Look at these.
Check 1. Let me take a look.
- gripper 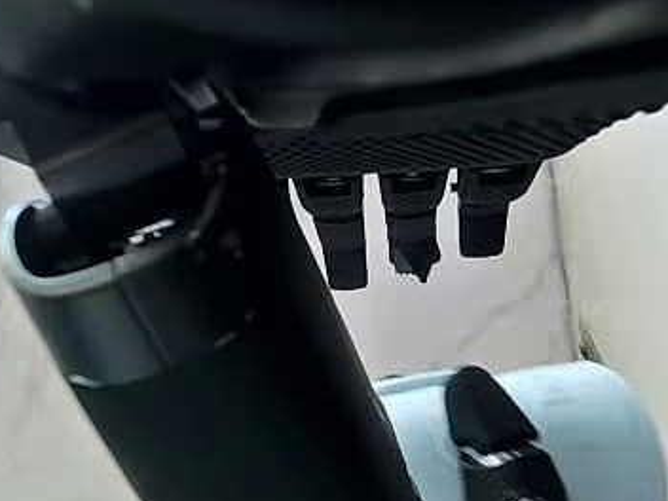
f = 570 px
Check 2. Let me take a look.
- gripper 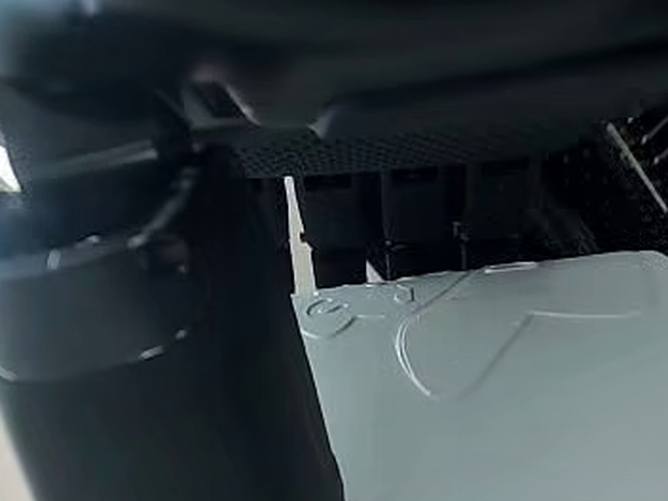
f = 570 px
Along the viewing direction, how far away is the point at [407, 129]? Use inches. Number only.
2.7
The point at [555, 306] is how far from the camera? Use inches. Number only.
4.2
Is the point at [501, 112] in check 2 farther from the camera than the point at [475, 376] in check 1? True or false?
False
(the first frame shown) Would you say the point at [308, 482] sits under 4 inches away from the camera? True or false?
True
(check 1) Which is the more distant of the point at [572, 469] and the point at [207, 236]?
point at [572, 469]
